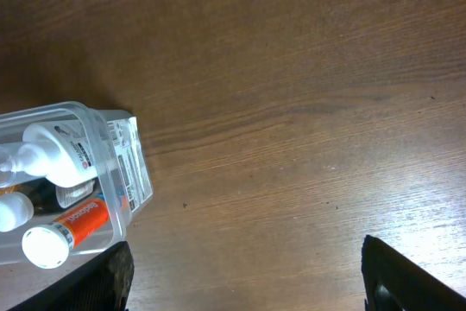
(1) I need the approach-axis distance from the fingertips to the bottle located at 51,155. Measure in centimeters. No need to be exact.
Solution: It's 13 cm.
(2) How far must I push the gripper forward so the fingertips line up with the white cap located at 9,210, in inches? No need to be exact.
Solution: Close to 5 in.
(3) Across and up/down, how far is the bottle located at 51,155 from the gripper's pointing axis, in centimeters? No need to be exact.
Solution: Move 15 cm left and 2 cm down.
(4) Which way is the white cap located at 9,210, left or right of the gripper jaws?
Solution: Going by the photo, left.
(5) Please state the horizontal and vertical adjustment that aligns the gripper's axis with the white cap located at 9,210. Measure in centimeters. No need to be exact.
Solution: You'd move 19 cm left and 7 cm down.
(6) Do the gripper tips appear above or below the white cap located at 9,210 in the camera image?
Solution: The gripper tips appear below the white cap located at 9,210 in the camera image.
